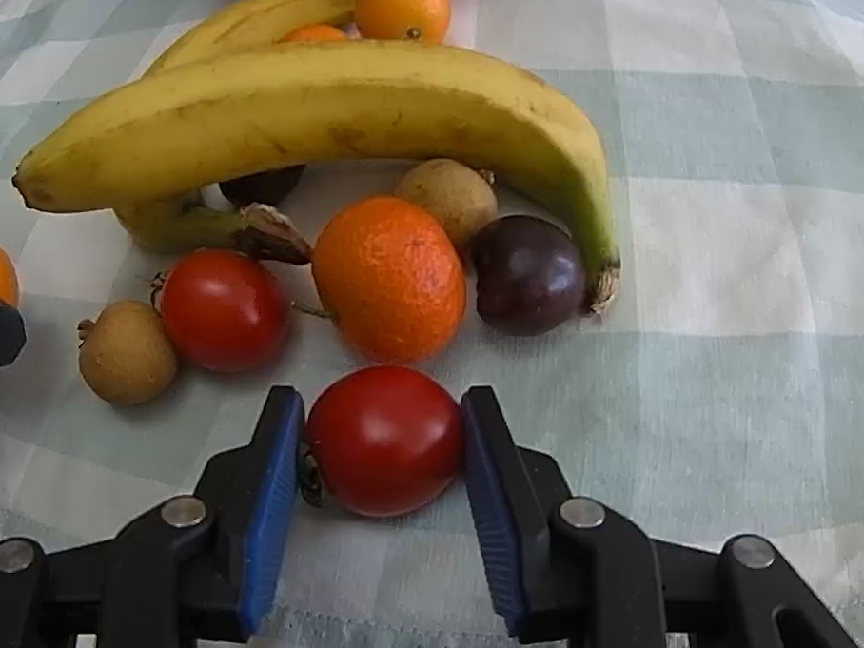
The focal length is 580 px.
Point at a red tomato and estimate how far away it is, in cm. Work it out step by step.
Pixel: (384, 441)
Endpoints: (317, 469), (460, 410)
Size in the image = sqrt((460 - 317)^2 + (469 - 410)^2) = 155 px
Actual size: about 3.1 cm
Depth = focal length * actual size / size in the image = 580 * 3.1 / 155 = 11.6 cm
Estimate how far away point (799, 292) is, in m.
0.131
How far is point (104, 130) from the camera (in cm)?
13.0
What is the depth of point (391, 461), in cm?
10.6
